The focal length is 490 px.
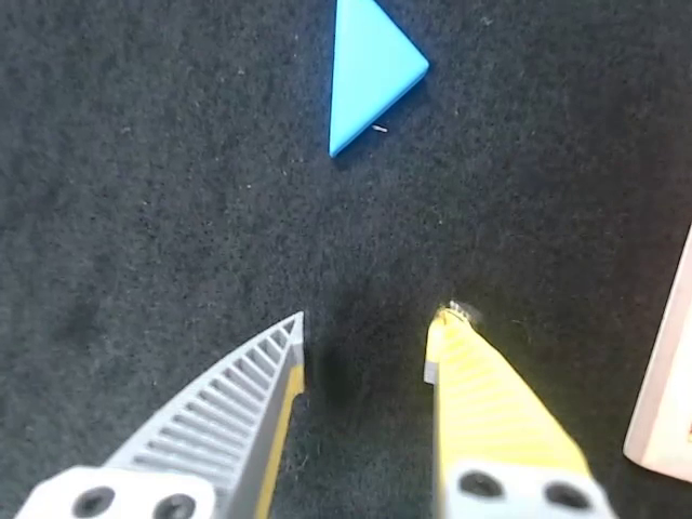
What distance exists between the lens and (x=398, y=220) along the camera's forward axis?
13.7 centimetres

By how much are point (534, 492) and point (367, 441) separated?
73 millimetres

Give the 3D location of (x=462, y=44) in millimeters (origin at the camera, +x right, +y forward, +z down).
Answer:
(35, 136, -57)

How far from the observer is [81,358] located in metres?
0.141

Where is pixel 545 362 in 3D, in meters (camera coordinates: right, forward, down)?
(0.059, 0.137, 0.030)

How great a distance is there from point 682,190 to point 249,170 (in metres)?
0.119

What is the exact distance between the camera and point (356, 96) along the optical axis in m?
0.131

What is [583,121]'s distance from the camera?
135 millimetres

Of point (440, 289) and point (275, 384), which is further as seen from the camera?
point (440, 289)

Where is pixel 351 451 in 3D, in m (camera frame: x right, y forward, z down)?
(0.005, 0.139, 0.056)

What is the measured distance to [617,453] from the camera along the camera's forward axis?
137mm

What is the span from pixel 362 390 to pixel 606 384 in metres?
0.067

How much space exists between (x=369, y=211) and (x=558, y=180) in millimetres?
52

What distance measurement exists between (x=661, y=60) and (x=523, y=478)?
0.399ft

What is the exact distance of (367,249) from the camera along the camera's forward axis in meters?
0.138

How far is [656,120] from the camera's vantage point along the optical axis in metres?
0.134

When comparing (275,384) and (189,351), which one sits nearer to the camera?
(275,384)

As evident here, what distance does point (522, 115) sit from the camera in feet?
0.445

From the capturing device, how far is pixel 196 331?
0.459ft

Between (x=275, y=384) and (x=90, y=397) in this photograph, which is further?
(x=90, y=397)

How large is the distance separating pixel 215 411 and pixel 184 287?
0.182 ft
